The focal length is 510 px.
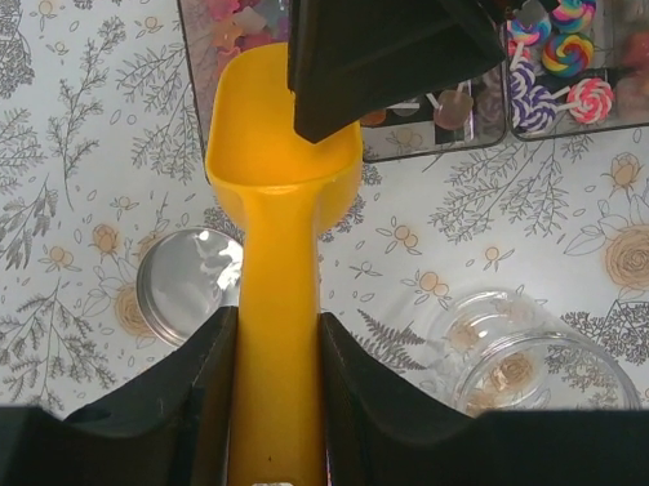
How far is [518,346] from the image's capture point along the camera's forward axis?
330 millimetres

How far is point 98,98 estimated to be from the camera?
325 millimetres

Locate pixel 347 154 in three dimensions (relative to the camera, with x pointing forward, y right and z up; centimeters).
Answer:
(19.2, 0.8, 3.3)

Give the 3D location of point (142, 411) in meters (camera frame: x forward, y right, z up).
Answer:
(0.072, -0.027, -0.025)

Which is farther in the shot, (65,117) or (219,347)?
(65,117)

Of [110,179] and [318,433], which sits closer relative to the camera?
[318,433]

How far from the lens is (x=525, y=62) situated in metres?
0.305

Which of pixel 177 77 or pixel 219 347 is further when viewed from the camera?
pixel 177 77

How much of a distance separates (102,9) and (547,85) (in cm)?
27.9

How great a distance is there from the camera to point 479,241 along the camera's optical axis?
332 millimetres

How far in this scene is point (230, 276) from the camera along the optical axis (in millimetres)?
341

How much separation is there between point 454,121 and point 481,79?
28 mm

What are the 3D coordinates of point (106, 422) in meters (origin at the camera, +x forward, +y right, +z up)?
(0.066, -0.030, -0.025)

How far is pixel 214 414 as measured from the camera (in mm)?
92

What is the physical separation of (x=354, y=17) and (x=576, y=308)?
0.855 ft

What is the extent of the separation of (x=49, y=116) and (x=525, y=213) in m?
0.318

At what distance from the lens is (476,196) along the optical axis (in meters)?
0.328

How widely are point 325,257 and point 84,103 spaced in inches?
7.50

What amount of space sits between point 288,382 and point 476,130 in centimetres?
24.3

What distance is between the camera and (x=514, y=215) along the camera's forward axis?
0.329 metres

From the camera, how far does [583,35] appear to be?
0.304 meters

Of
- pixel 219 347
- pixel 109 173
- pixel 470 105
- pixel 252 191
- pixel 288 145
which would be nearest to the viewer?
pixel 219 347

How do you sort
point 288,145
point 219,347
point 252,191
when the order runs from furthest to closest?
point 288,145
point 252,191
point 219,347
